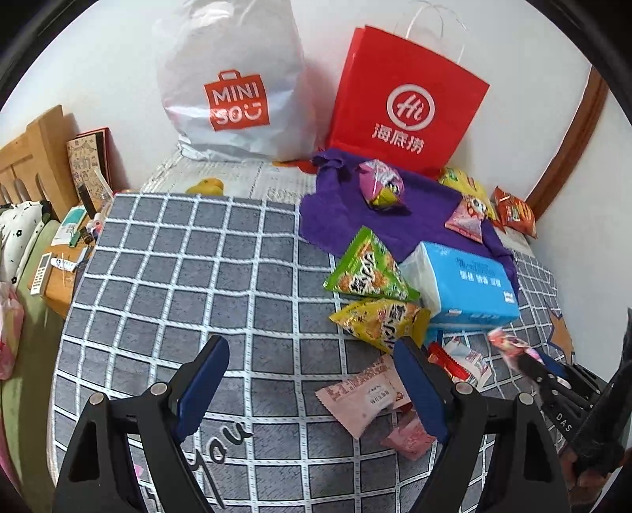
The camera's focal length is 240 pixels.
(1) If the pink flat packet at [363, 394] were knocked directly away from the blue tissue pack, would it slide toward the left or right edge of the picture?
(A) left (B) right
Solution: (A) left
(2) Panning which way, right or left, would be sensible if you want the blue tissue pack centred in the shot?
(A) right (B) left
Solution: (A) right
